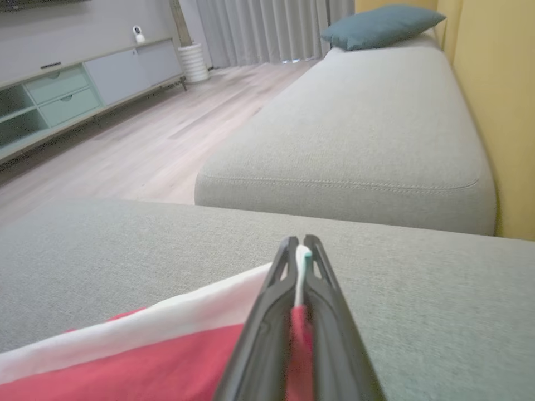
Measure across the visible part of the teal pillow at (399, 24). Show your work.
Real span ≈ 60.5 cm
Opposite edges: (322, 32), (444, 20)
Apparent span = sqrt((444 - 322)^2 + (32 - 20)^2) = 123 px
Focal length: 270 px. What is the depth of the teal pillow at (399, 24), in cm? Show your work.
Distance from the camera = focal length * real span / apparent span = 270 * 60.5 / 123 = 132.8 cm
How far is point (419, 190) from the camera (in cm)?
41.6
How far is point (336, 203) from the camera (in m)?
0.456
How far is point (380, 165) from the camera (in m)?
0.446
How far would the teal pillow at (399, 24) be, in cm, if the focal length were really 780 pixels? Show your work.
Distance from the camera = focal length * real span / apparent span = 780 * 60.5 / 123 = 383.7 cm
